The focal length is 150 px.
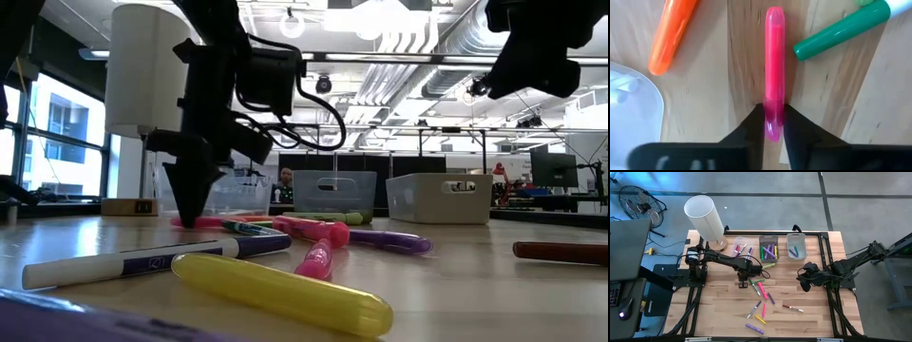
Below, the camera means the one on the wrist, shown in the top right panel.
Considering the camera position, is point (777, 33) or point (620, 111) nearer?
point (777, 33)

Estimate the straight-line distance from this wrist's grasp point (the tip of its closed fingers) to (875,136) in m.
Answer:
0.077

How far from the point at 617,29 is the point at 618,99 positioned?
0.050m

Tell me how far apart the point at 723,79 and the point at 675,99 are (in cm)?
3.9

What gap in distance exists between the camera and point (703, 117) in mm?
112

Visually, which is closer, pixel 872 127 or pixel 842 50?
pixel 842 50

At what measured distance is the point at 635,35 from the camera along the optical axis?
0.289ft

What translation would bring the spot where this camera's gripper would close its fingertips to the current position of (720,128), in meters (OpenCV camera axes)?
(-0.042, 0.013, 0.006)

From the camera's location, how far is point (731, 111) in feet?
0.355

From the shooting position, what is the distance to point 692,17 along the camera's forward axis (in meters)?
0.082

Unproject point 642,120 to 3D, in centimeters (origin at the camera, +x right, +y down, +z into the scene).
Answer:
(-9.1, 2.6, 11.5)

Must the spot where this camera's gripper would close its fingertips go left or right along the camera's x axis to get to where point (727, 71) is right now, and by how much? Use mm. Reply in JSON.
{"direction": "left", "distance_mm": 32}

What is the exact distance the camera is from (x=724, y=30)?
0.085 m

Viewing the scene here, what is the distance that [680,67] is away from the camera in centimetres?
9.6

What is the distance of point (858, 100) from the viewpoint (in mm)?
100

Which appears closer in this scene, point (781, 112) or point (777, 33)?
point (777, 33)

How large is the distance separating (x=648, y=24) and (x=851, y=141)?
0.513ft

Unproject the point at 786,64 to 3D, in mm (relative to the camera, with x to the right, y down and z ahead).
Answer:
(15, -13, 91)

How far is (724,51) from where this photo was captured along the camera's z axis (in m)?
0.090

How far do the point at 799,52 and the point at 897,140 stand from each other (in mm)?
106

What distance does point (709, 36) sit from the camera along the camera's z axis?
87mm

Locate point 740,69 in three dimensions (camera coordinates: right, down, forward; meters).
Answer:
(-0.013, -0.010, 0.094)

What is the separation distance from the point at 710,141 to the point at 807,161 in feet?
0.279

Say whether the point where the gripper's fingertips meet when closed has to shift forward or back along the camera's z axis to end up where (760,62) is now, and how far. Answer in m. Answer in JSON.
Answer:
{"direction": "back", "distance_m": 0.018}

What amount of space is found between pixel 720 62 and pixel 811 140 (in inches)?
2.60
